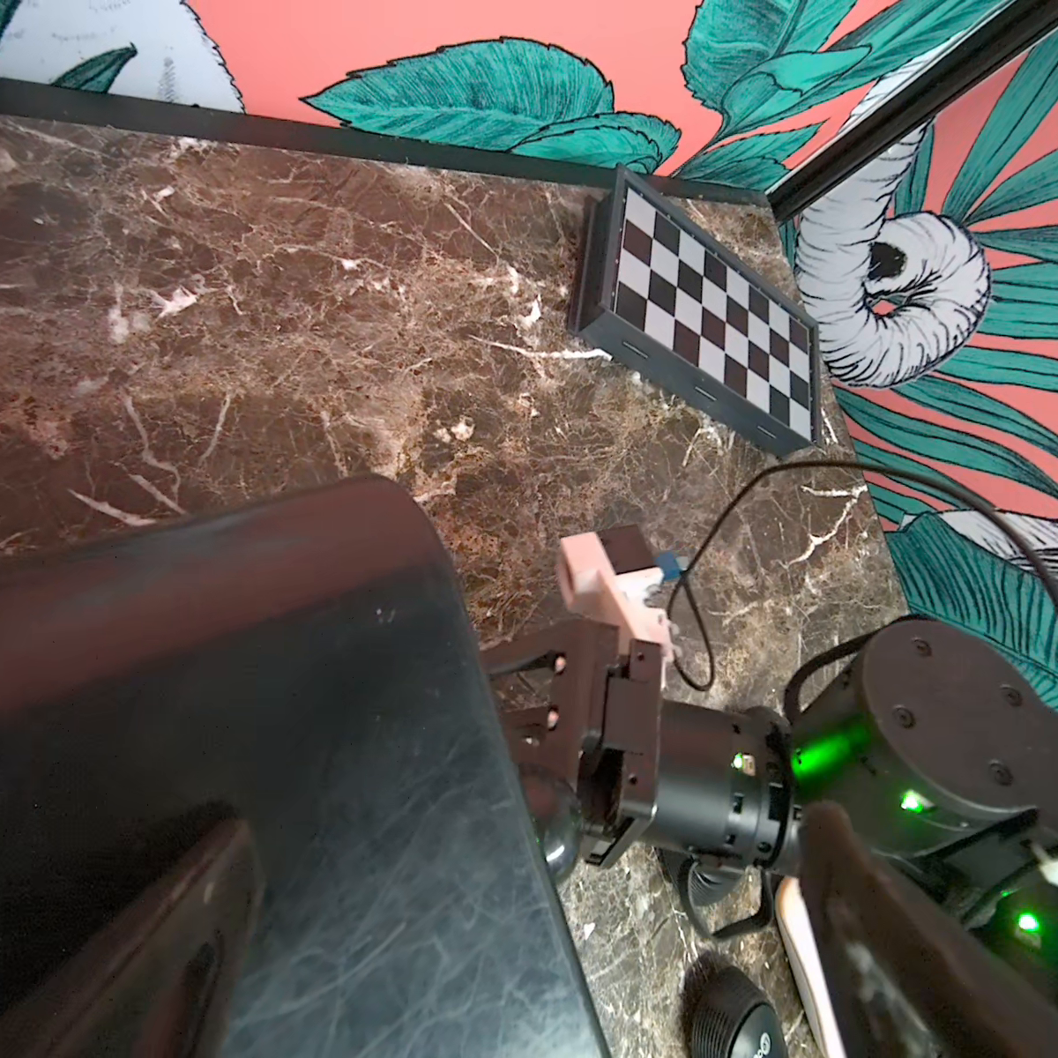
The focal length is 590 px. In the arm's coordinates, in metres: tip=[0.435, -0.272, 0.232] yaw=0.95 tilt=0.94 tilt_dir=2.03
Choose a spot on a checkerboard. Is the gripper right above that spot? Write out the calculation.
Checkerboard: pixel (677, 310)
Going straight down, the gripper lands at: (266, 773)
Error right in the image ≈ 0.244 m
Error up in the image ≈ 0.295 m
Image right, in the arm's axes = (cos(yaw), sin(yaw)) = (cos(0.95), sin(0.95)) = (0.582, 0.813)
Image up, in the arm's axes = (-sin(yaw), cos(yaw)) = (-0.813, 0.582)
Move = error right * image right + error up * image up = 0.244 * (0.582, 0.813) + 0.295 * (-0.813, 0.582) = (-0.098, 0.370) m
New position = tip + move = (0.435, -0.272) + (-0.098, 0.370) = (0.337, 0.098) m
Distance to move = sqrt((-0.098)^2 + 0.370^2) = 0.383 m
Lined up (within 0.02 m)? 0.383 >= 0.02, so no
